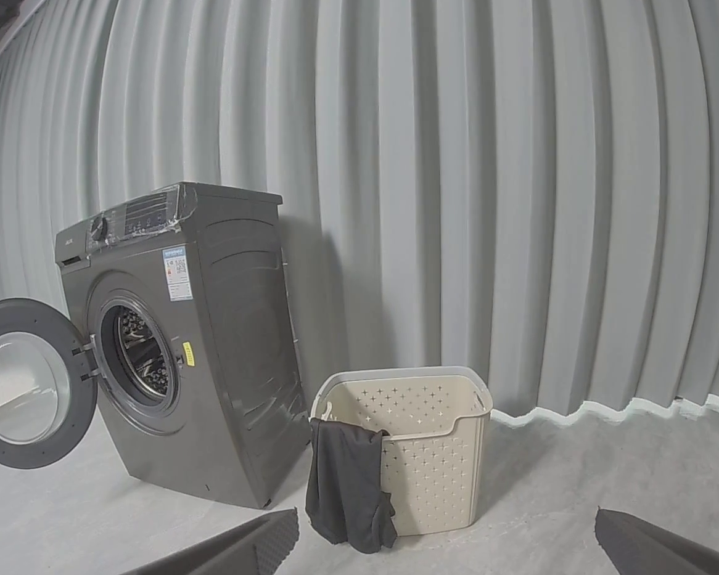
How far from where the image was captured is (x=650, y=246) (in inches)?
31.98

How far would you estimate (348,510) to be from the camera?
56.0 cm

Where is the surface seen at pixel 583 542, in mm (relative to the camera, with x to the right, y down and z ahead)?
(500, 591, 469)

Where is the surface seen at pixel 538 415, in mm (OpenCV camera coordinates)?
(691, 494, 1051)

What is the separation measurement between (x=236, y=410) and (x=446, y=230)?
832mm

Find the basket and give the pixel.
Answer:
(426, 434)

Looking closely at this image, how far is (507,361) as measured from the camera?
40.85 inches

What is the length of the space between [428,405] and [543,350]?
0.542 m

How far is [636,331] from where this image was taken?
0.872 m

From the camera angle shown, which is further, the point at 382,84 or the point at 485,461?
the point at 382,84

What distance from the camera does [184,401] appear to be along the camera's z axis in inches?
29.47

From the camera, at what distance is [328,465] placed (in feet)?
1.877

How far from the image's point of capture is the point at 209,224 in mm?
720

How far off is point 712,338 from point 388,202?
4.545ft

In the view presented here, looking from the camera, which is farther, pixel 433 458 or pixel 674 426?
pixel 674 426

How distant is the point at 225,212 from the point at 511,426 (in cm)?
114.1

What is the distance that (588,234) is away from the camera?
2.900ft

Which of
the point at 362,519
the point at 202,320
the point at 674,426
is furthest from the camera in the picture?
the point at 674,426
